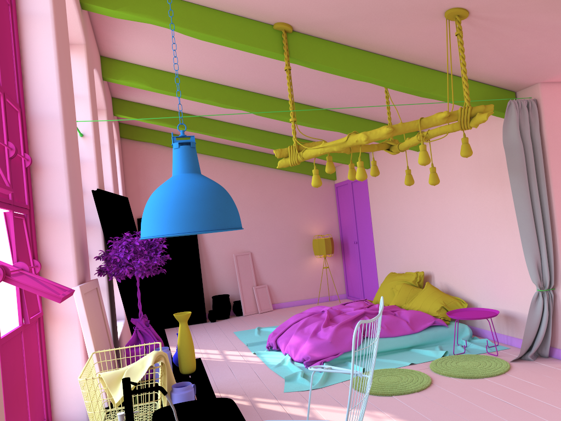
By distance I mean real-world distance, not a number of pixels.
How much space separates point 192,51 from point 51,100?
10.3 feet

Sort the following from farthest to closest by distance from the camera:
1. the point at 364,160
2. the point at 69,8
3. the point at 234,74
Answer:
the point at 364,160
the point at 234,74
the point at 69,8

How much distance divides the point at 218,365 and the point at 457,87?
444 cm

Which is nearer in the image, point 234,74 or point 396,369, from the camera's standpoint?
point 396,369

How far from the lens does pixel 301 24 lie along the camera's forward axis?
4.63 meters

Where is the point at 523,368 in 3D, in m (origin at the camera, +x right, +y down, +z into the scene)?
(2.51, 1.57, 5.02)

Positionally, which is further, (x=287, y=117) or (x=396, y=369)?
(x=287, y=117)

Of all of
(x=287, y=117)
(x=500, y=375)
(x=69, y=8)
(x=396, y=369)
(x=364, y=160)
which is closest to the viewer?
(x=69, y=8)

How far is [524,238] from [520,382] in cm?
147

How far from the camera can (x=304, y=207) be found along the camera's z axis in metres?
10.7

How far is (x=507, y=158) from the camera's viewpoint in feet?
16.9

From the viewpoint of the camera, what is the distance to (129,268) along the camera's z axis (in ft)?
9.92

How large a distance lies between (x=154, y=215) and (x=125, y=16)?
2.92 metres

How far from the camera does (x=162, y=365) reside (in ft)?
7.24

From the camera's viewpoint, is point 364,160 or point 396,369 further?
point 364,160

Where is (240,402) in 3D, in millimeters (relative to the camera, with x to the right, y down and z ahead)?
(-397, 1861, 4851)

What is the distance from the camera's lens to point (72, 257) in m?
2.77

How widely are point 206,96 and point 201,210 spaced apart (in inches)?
181

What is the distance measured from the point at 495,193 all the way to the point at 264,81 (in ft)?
10.4

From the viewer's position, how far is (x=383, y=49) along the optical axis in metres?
4.88

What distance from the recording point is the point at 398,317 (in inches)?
250

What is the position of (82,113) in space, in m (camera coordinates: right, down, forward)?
(-1.83, -0.95, 4.51)

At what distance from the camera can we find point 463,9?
13.0 ft
